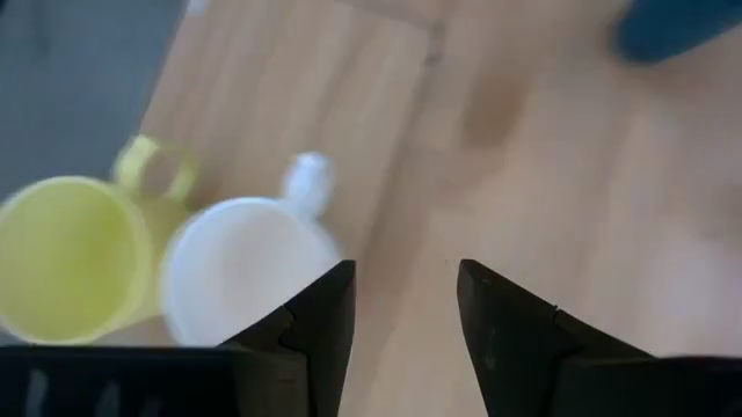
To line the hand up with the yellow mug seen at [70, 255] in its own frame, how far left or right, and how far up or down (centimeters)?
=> Left 17.9cm; down 3.7cm.
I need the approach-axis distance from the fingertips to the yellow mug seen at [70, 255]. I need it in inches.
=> 3.5in.
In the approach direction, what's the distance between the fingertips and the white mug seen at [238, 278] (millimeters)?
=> 70mm.
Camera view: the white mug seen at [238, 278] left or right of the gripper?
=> Left.
